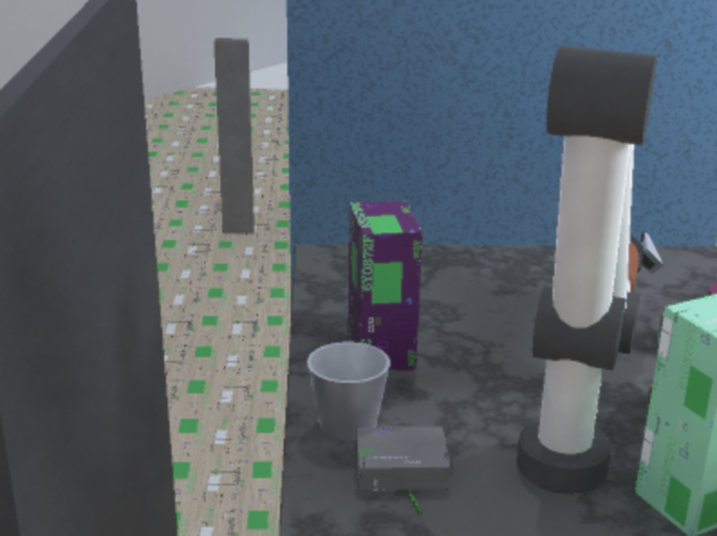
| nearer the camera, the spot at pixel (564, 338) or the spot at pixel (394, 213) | The spot at pixel (564, 338) |
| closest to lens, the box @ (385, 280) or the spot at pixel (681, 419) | The spot at pixel (681, 419) |
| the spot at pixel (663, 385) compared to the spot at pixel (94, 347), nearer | The spot at pixel (663, 385) |
